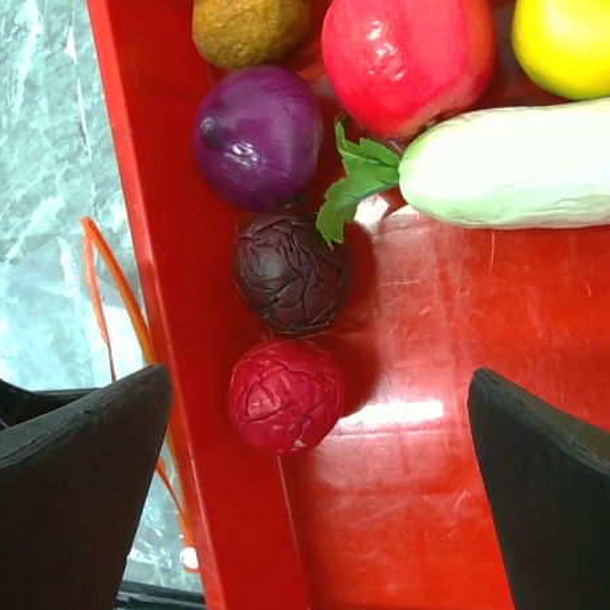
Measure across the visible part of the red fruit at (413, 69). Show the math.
Actual size: about 7.4 cm
Endpoints: (326, 69), (492, 69)
Size in the image = 492 - 326 = 166 px
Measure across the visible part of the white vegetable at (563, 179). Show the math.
Actual size: about 5.1 cm
Endpoints: (556, 106), (568, 226)
Size in the image = sqrt((568 - 556)^2 + (226 - 106)^2) = 121 px
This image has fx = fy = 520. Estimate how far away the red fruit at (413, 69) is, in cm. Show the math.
Distance = focal length * actual size / size in the image = 520 * 7.4 / 166 = 23.2 cm
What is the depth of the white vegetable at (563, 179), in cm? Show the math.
Distance = focal length * actual size / size in the image = 520 * 5.1 / 121 = 21.9 cm
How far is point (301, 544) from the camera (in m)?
0.34
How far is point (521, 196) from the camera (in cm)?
22.3
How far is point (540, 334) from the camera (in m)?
0.27
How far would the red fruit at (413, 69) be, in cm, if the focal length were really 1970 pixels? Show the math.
Distance = focal length * actual size / size in the image = 1970 * 7.4 / 166 = 87.8 cm
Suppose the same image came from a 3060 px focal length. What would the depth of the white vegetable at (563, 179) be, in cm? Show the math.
Distance = focal length * actual size / size in the image = 3060 * 5.1 / 121 = 129.0 cm
